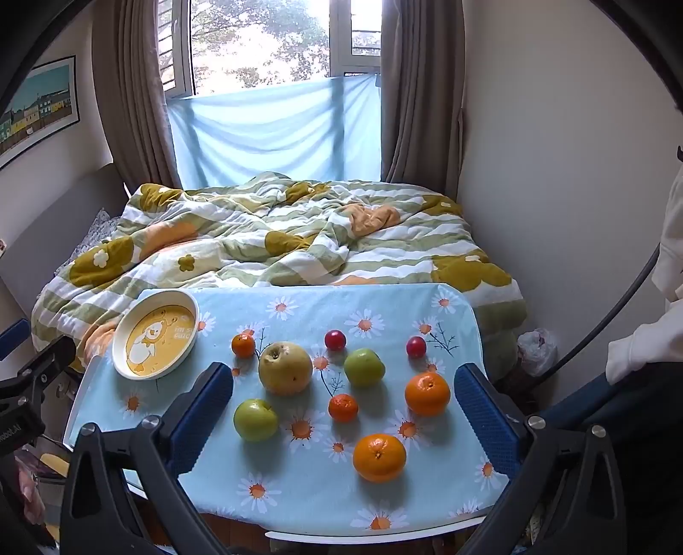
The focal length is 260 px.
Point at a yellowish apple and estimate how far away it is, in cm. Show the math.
Location: (285, 366)
Endpoints: (258, 368), (312, 368)
Apparent size = 312 - 258 = 54 px
Real size ≈ 6.8 cm
Distance from the camera = focal length * real size / apparent size = 260 * 6.8 / 54 = 32.7 cm
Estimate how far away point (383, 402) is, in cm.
32.4
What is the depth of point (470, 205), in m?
1.175
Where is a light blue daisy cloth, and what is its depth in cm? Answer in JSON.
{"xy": [297, 482], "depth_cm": 24.5}
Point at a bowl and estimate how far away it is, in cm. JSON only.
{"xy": [155, 336], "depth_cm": 38.7}
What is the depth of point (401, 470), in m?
0.229
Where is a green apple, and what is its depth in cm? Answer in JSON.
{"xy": [255, 419], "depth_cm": 26.2}
